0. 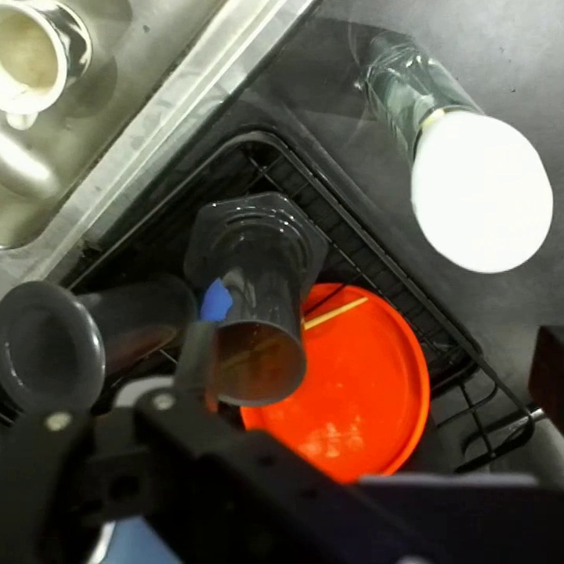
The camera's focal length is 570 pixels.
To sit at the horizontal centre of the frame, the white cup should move right.
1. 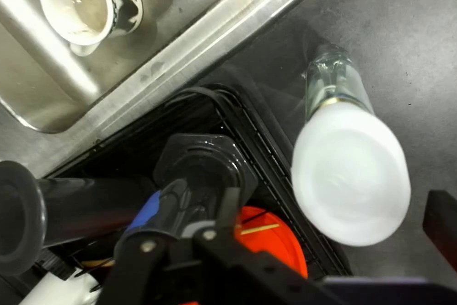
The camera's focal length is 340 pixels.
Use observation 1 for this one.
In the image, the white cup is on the left.
